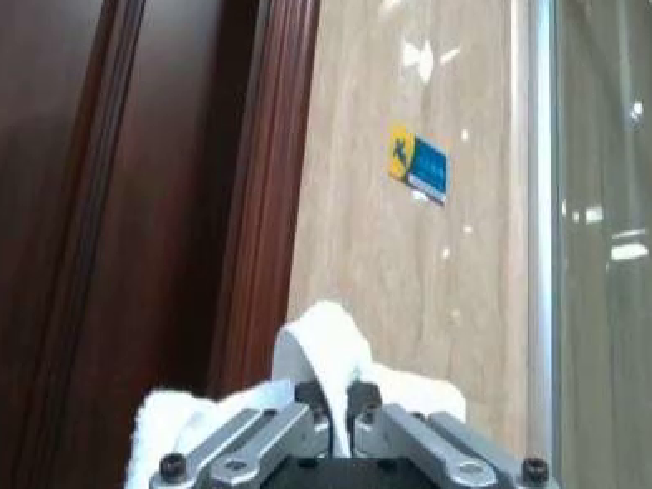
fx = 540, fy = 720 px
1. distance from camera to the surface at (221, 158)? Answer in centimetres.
63.9
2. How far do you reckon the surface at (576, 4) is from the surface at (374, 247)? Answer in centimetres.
66.7
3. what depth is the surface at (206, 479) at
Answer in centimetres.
12.5
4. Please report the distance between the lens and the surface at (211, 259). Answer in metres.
0.605
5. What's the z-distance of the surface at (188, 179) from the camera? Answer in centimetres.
63.7
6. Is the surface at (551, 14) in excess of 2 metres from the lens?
No.
